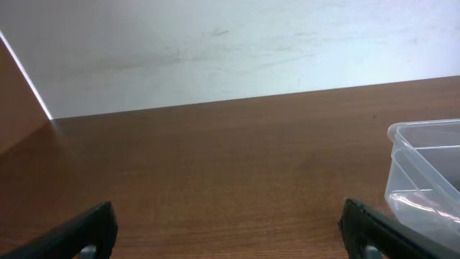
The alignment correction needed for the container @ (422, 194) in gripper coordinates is 6.7 inches right and 2.7 inches down.
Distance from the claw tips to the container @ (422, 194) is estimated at 8.0 inches.
